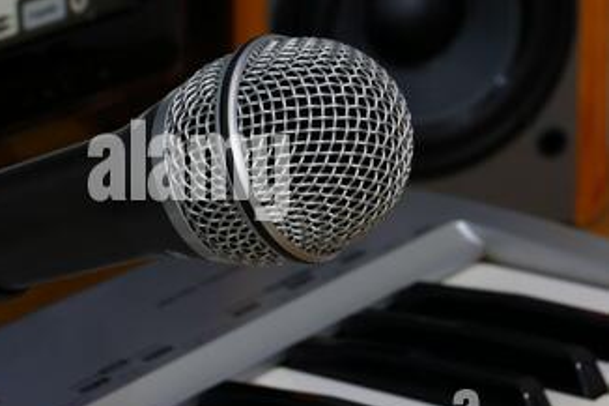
Along the camera's viewing axis, the black piano key at (426, 378) is 886 mm out.
From the viewpoint of this photo, the microphone body at (178, 199) is 675 mm away.
From the camera's viewpoint, the closer of the spot at pixel (593, 15) and the microphone handle is the microphone handle.
As the crow flies, the black piano key at (426, 378) to the microphone body at (178, 199) is 226 mm.
